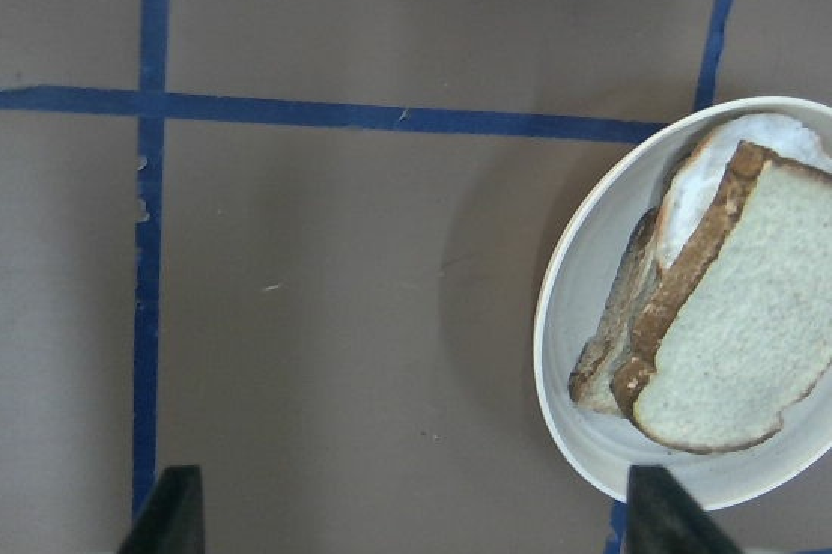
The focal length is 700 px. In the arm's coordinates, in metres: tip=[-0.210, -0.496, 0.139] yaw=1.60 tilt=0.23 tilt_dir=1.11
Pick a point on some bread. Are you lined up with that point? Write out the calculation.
Bread: at (733, 327)
Spot straight below the gripper: (316, 294)
Offset right in the image ≈ 0.176 m
Offset up in the image ≈ -0.016 m
Image right, in the arm's axes = (cos(yaw), sin(yaw)) = (cos(1.60), sin(1.60)) = (-0.029, 1.000)
Image up, in the arm's axes = (-sin(yaw), cos(yaw)) = (-1.000, -0.029)
Move = offset right * image right + offset up * image up = 0.176 * (-0.029, 1.000) + (-0.016) * (-1.000, -0.029) = (0.011, 0.176) m
New position = tip + move = (-0.210, -0.496) + (0.011, 0.176) = (-0.199, -0.320) m
Distance to move = sqrt(0.011^2 + 0.176^2) = 0.176 m
Lined up (within 0.02 m)? 0.176 >= 0.02, so no
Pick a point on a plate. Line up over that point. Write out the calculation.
Plate: at (599, 444)
Spot straight below the gripper: (316, 294)
Offset right in the image ≈ 0.135 m
Offset up in the image ≈ -0.084 m
Image right, in the arm's axes = (cos(yaw), sin(yaw)) = (cos(1.60), sin(1.60)) = (-0.029, 1.000)
Image up, in the arm's axes = (-sin(yaw), cos(yaw)) = (-1.000, -0.029)
Move = offset right * image right + offset up * image up = 0.135 * (-0.029, 1.000) + (-0.084) * (-1.000, -0.029) = (0.080, 0.137) m
New position = tip + move = (-0.210, -0.496) + (0.080, 0.137) = (-0.130, -0.359) m
Distance to move = sqrt(0.080^2 + 0.137^2) = 0.159 m
Lined up before moving (within 0.02 m)? 0.159 >= 0.02, so no
